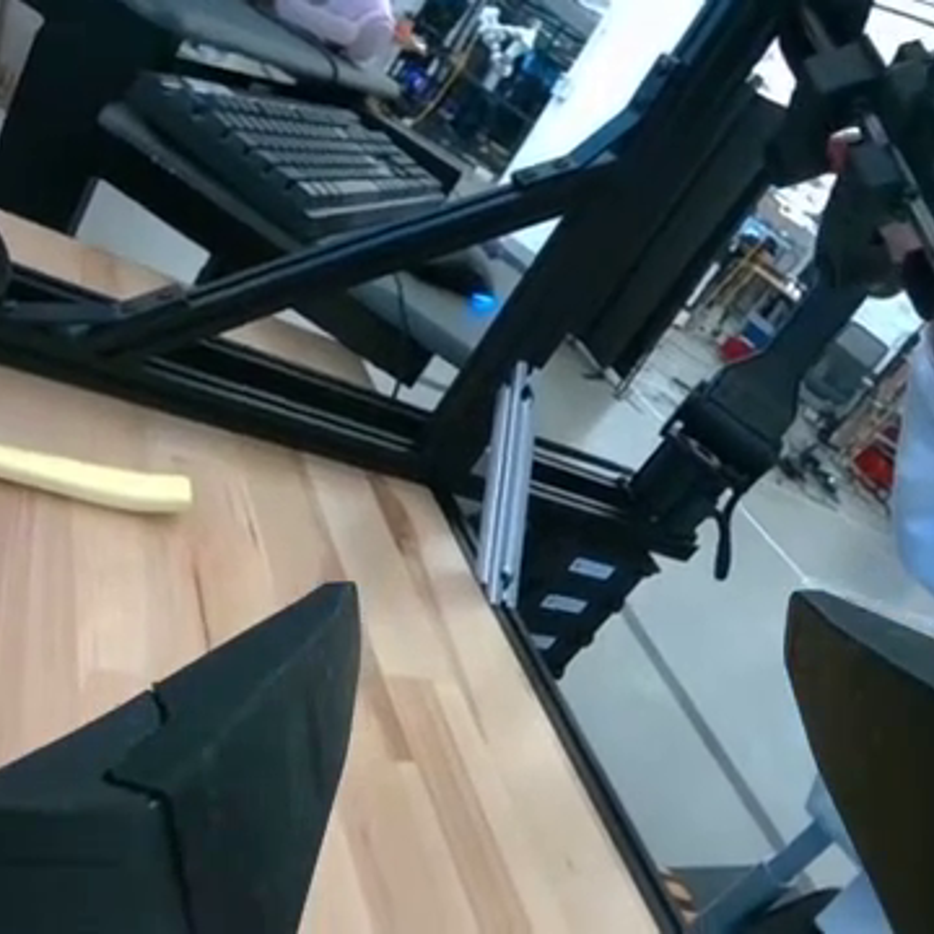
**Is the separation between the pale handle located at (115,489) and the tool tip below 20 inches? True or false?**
true

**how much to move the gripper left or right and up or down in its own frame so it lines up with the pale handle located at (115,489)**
left: 7.0 inches, down: 2.9 inches

